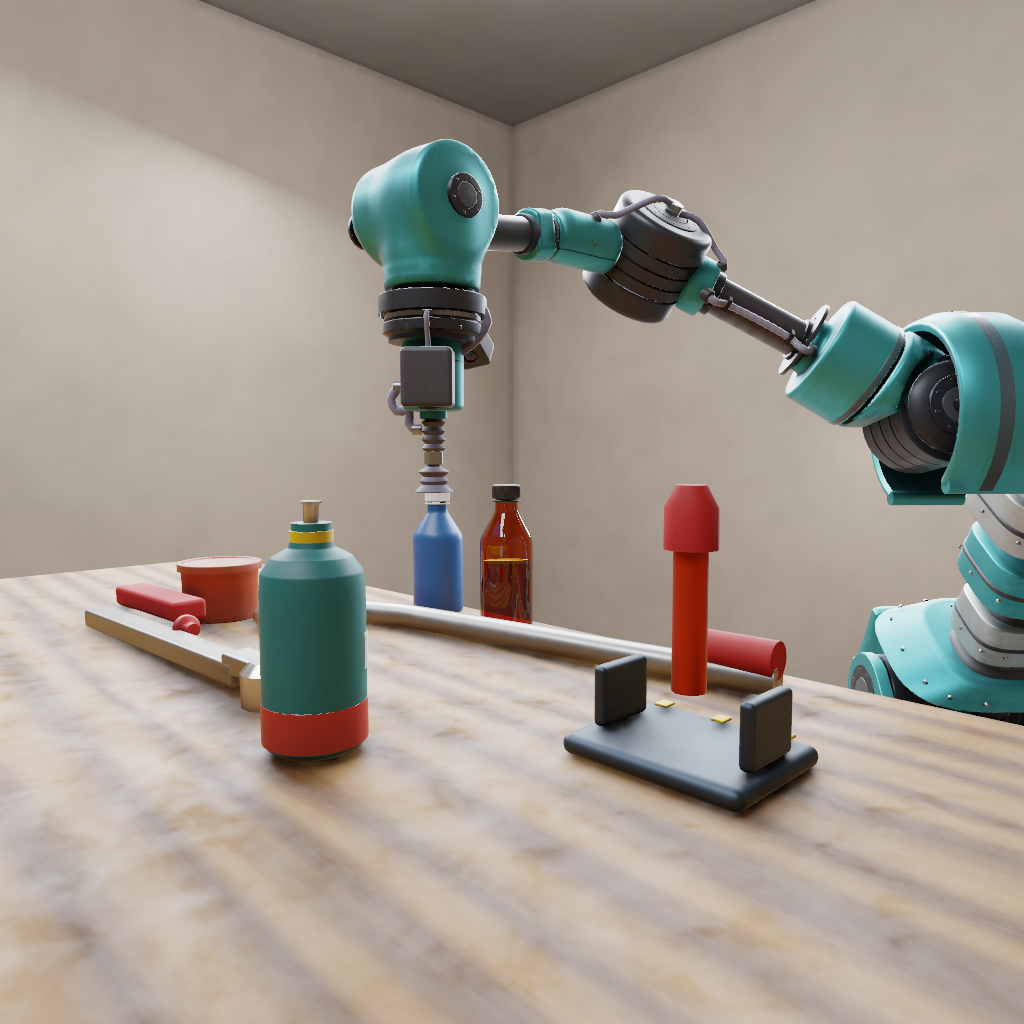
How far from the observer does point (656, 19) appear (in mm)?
2977

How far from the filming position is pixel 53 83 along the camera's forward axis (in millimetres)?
2541

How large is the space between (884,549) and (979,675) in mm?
2035

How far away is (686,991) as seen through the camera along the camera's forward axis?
0.29 m

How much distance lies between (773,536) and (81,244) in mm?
2689

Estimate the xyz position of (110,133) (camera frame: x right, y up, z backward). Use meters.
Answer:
(-1.360, 1.282, -2.667)

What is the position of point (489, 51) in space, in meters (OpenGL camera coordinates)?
(-0.092, 1.880, -3.215)

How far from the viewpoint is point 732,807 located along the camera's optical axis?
16.67 inches

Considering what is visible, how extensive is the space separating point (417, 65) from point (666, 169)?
1.14 meters

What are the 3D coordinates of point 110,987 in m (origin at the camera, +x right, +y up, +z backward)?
(-0.147, -0.175, -0.289)

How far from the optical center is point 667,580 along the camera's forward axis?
344.9cm

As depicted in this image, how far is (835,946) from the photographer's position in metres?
0.31

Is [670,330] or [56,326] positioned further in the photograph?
[670,330]

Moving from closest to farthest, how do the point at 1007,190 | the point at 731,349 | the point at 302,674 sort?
the point at 302,674
the point at 1007,190
the point at 731,349

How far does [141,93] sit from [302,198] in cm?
65.4

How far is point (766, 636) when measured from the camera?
10.264 feet

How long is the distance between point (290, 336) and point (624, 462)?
1539 mm

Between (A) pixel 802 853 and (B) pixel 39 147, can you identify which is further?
(B) pixel 39 147

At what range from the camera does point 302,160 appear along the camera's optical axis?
3167mm

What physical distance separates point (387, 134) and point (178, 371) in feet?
4.73

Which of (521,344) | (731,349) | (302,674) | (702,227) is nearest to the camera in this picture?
(302,674)

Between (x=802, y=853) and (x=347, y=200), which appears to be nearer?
(x=802, y=853)

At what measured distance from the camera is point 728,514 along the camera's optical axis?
10.560 feet
